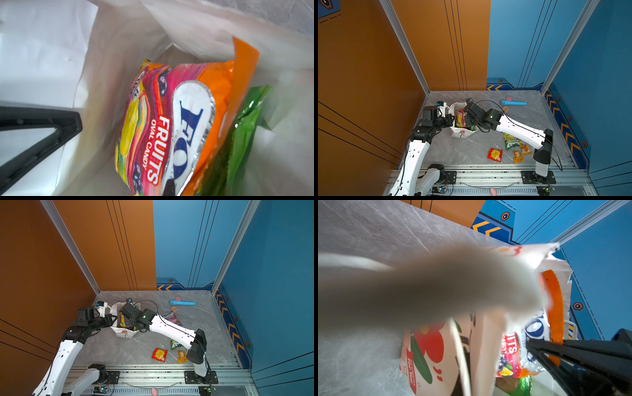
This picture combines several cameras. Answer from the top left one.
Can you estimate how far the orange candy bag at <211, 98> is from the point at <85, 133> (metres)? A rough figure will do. Approximately 0.12 m.
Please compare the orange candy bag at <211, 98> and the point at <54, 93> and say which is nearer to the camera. The orange candy bag at <211, 98>.
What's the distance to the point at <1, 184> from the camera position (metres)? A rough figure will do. Approximately 0.09 m.
